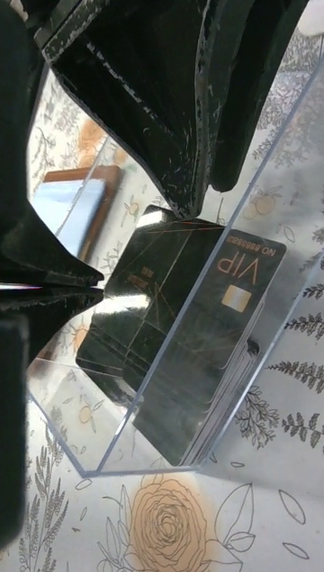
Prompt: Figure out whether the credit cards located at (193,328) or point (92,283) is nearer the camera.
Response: point (92,283)

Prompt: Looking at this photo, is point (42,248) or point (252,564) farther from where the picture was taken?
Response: point (252,564)

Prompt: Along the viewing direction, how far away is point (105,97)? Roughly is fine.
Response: 14 centimetres

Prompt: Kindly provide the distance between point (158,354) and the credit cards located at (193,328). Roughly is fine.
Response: 2 centimetres

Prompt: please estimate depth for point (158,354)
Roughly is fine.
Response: 17 centimetres

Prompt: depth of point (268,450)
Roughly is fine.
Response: 15 centimetres

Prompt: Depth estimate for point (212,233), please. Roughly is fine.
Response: 17 centimetres

